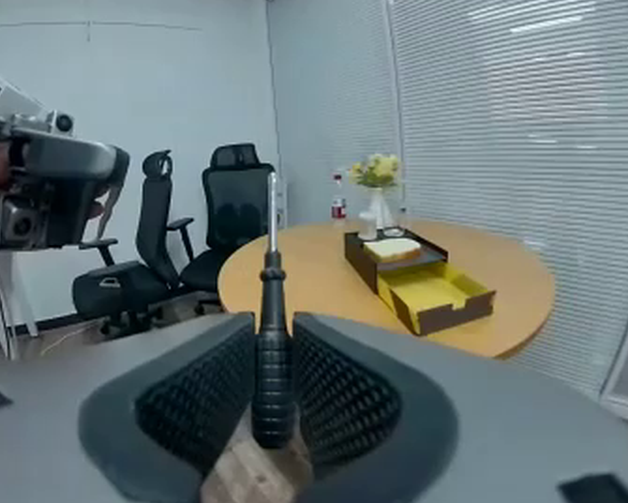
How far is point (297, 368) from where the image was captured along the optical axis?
11.6 cm

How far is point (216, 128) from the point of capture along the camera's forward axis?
192.3 centimetres

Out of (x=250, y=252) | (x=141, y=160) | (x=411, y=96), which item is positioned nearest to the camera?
(x=250, y=252)

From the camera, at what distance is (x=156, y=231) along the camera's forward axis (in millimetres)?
1362

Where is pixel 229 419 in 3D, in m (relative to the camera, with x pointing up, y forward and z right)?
(-0.064, 0.101, -0.030)

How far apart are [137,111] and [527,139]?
2.23 metres

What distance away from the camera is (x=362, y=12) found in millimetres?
1175

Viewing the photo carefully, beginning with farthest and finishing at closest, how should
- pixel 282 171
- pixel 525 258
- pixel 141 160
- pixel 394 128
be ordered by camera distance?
1. pixel 282 171
2. pixel 141 160
3. pixel 394 128
4. pixel 525 258

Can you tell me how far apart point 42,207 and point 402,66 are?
147.2 centimetres

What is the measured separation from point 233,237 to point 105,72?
4.835 ft

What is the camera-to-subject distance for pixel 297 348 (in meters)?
0.11

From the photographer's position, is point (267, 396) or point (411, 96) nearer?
point (267, 396)

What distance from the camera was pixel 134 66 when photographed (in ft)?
4.69

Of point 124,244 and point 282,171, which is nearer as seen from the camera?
point 124,244

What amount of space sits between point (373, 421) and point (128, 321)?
1.88m

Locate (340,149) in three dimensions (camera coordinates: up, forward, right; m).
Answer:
(0.619, 1.647, 0.171)

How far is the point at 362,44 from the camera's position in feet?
4.15

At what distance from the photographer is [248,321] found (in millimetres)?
109

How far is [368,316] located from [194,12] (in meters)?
2.42

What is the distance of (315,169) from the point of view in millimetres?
1868

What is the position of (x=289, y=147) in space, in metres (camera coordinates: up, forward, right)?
(0.778, 2.008, -0.177)

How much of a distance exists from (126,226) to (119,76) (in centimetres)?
107.0

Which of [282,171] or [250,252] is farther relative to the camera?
[282,171]
